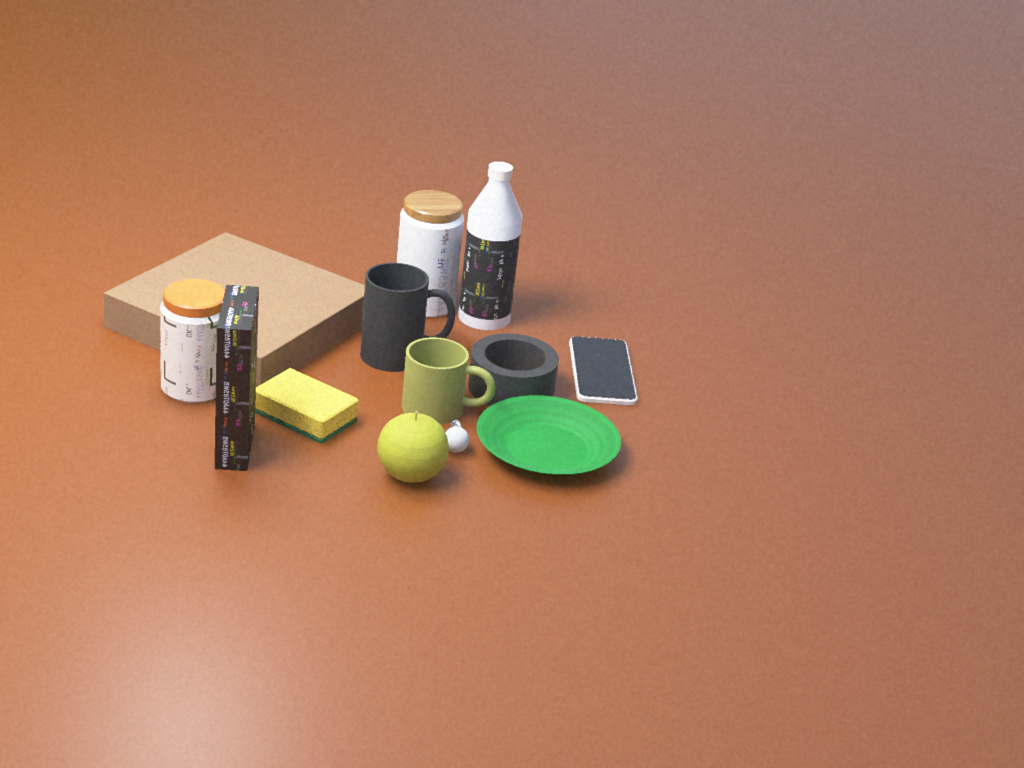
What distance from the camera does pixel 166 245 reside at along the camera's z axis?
2.241 meters

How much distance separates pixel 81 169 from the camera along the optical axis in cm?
242.5

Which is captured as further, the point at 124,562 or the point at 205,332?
the point at 205,332

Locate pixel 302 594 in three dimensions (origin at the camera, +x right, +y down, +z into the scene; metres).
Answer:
(-0.209, 0.210, 1.619)

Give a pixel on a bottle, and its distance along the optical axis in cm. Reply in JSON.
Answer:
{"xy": [491, 253], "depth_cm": 207.4}

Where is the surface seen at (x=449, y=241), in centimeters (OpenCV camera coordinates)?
(-8.0, -18.3, 208.6)

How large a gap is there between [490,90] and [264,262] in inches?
35.49

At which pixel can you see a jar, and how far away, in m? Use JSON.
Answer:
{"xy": [433, 242], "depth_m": 2.077}

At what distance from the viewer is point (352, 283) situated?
2.096 metres

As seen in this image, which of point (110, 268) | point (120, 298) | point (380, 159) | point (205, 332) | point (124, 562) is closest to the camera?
point (124, 562)

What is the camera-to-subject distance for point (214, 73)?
2.823 m

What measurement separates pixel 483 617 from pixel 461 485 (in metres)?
0.231

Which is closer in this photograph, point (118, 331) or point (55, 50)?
point (118, 331)

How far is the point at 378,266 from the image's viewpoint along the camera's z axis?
201.0 cm

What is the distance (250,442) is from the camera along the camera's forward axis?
5.950 feet

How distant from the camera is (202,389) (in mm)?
1888

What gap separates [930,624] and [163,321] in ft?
2.980

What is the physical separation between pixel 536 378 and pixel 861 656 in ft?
1.742

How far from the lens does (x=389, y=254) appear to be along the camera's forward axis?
2.290 meters
